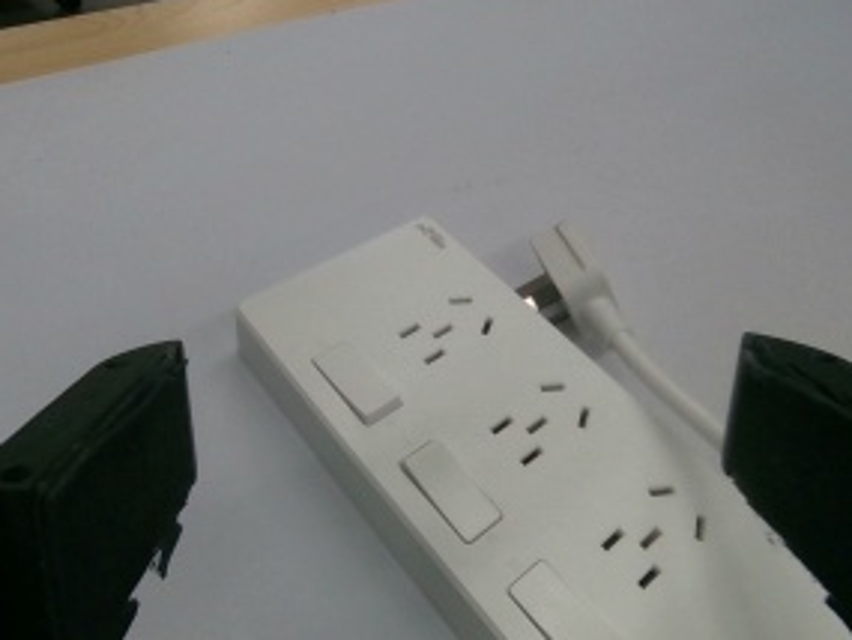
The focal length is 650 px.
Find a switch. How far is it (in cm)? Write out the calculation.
Location: (575, 626)
Opposite edges: (551, 639), (590, 606)
Span in the image = √((590 − 551)² + (639 − 606)²) = 51 px
True span ≈ 1.3 cm
Distance from the camera = focal length × true span ÷ span in the image = 650 × 1.3 ÷ 51 = 16.6 cm
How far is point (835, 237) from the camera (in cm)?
30.7
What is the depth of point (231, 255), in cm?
26.1
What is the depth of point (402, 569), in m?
0.188
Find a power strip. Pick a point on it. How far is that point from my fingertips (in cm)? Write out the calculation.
Where the fingertips would meet: at (450, 369), depth ≈ 11.2 cm
Power strip: at (605, 572), depth ≈ 16.9 cm
Forward = object depth − fingertip depth = 16.9 − 11.2 = 5.7 cm
Right of the fingertips ≈ 4.6 cm
Down from the fingertips ≈ 5.7 cm
Total distance = √(forward² + right² + down²) = √(5.7² + 4.6² + 5.7²) = 9.3 cm
